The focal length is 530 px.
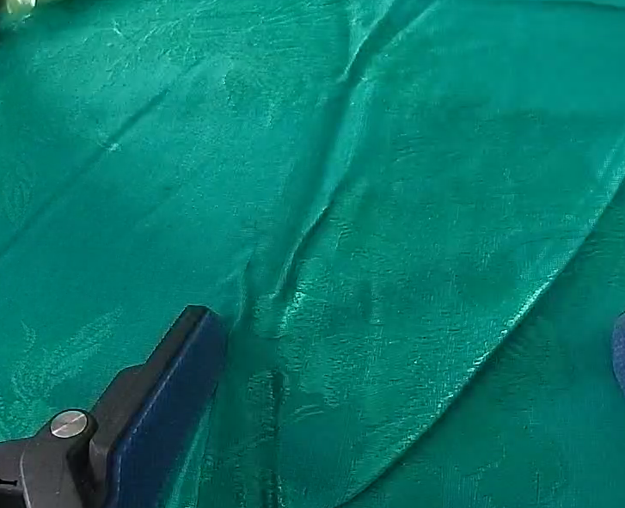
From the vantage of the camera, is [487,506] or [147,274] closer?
[487,506]

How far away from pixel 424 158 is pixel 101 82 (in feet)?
0.416

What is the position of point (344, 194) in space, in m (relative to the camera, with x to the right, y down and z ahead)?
(0.008, -0.016, 0.142)

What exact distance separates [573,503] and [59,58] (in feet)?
0.776

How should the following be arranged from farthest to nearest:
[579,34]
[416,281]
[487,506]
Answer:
[579,34] → [416,281] → [487,506]

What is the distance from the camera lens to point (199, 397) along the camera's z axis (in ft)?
0.357

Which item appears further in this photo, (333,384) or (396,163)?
(396,163)

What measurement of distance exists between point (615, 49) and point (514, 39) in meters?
0.037

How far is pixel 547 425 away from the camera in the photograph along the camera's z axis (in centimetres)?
10.4

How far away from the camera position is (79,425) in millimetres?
80

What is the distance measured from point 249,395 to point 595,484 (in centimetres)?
7.9

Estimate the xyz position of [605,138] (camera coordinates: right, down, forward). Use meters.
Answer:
(0.085, -0.032, 0.135)

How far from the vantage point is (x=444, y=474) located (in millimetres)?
104

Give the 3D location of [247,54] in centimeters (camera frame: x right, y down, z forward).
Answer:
(-2.5, -6.9, 17.7)

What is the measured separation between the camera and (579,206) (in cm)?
12.7

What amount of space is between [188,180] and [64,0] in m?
0.155

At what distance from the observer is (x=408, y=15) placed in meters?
0.174

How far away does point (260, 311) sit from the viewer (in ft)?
0.425

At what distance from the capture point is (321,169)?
147mm

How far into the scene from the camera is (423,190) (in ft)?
0.452

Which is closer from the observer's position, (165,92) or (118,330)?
(118,330)

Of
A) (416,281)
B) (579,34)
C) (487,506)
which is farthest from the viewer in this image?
(579,34)

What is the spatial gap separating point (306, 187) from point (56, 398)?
91 mm
